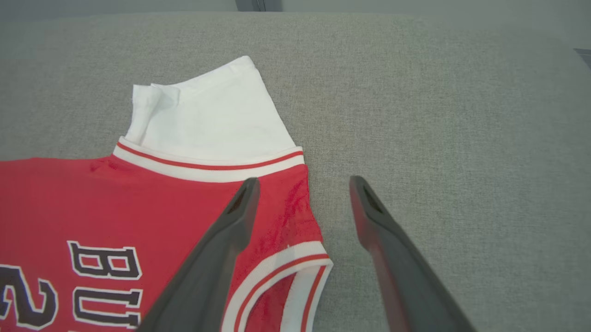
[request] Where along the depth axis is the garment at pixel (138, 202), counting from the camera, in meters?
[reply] 0.188
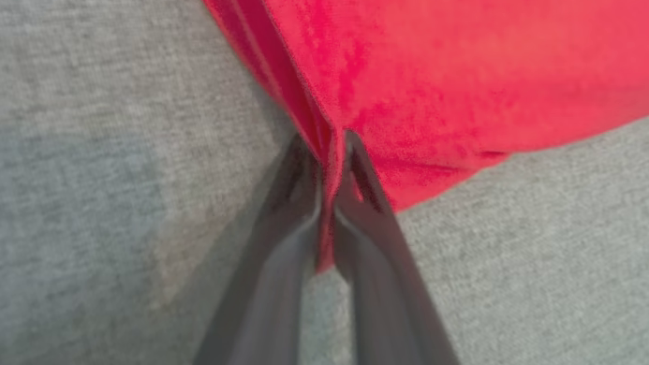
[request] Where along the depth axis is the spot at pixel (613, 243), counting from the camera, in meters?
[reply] 0.132
